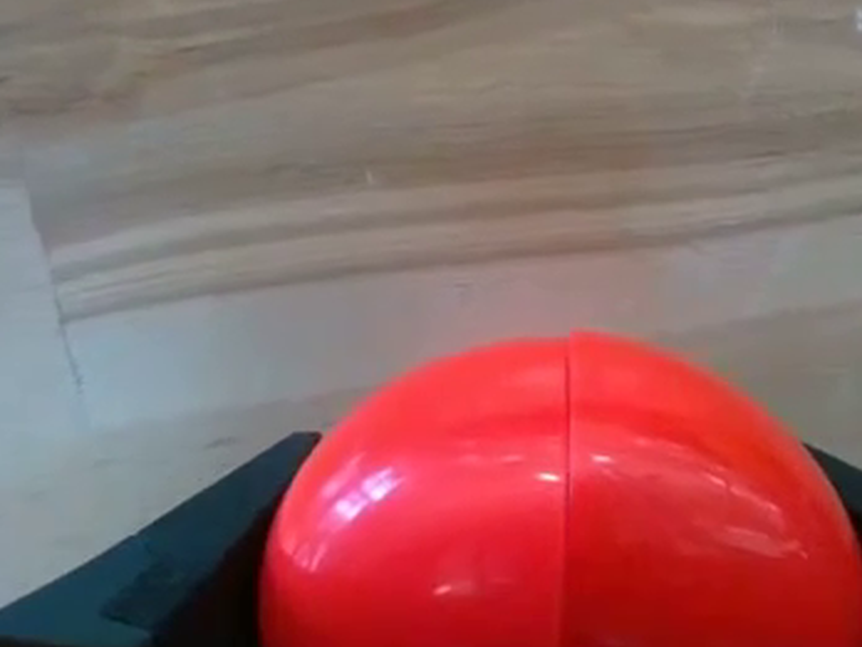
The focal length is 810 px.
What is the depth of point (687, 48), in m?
0.11
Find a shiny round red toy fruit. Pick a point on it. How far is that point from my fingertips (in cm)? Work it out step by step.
Where the fingertips would meet: at (537, 468), depth ≈ 10.9 cm
Shiny round red toy fruit: at (558, 516), depth ≈ 6.7 cm
Ahead = object depth − fingertip depth = 6.7 − 10.9 = -4.2 cm
Right of the fingertips ≈ -0.2 cm
Down from the fingertips ≈ -0.3 cm
Total distance = √(ahead² + right² + down²) = √((-4.2)² + (-0.2)² + (-0.3)²) = 4.2 cm
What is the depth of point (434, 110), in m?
0.12
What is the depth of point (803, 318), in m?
0.12
